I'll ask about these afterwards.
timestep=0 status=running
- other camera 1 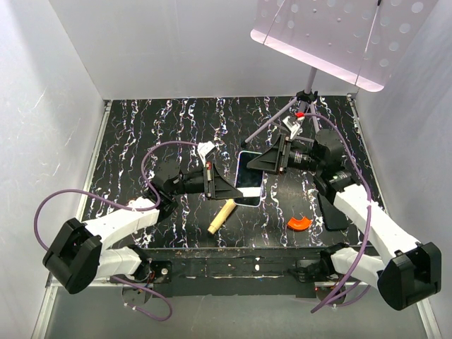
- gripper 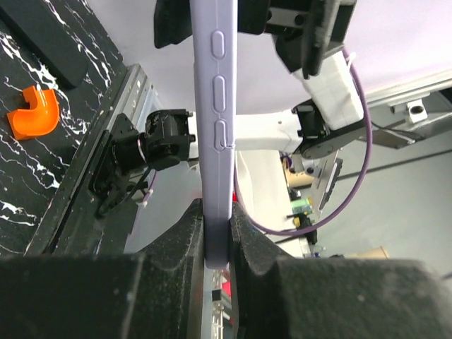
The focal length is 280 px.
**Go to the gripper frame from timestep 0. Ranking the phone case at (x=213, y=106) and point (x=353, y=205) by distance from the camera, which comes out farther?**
Point (x=353, y=205) is farther.

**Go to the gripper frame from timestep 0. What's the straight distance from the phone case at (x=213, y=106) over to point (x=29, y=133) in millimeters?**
Best guess: 326 mm.

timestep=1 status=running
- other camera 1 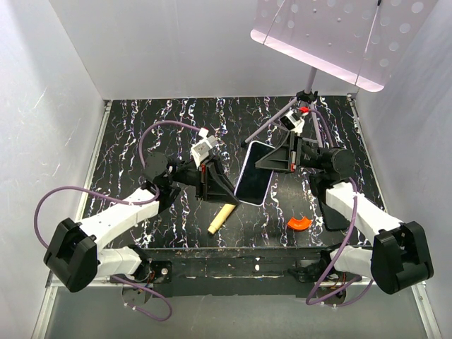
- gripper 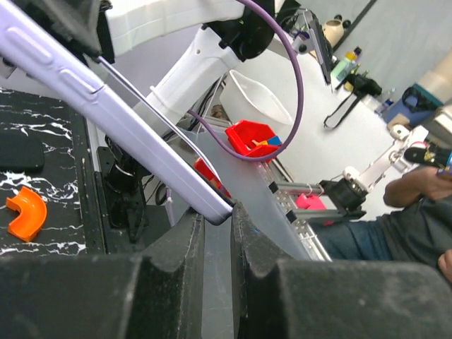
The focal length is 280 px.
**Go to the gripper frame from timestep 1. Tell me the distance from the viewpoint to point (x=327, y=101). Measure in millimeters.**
About 2361 mm from the camera.

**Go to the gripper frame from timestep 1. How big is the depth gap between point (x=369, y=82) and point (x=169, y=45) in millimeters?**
Point (x=369, y=82) sits 1522 mm further back.

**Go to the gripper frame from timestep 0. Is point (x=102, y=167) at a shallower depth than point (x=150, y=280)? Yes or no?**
No

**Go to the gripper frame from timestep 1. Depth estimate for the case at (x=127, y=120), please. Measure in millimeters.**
Maybe 91 mm.

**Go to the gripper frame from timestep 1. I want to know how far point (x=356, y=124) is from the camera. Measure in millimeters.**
Maybe 2174 mm.

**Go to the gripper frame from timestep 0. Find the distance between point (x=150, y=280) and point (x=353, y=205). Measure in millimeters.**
About 2986 mm, straight-line.

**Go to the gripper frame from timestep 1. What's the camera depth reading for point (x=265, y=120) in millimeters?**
Close to 1101 mm.

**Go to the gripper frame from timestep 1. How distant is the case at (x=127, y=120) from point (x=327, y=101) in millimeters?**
About 2528 mm, straight-line.

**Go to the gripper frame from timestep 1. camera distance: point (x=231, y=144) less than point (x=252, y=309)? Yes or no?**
No

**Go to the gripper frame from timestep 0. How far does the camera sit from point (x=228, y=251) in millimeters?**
About 122 mm.

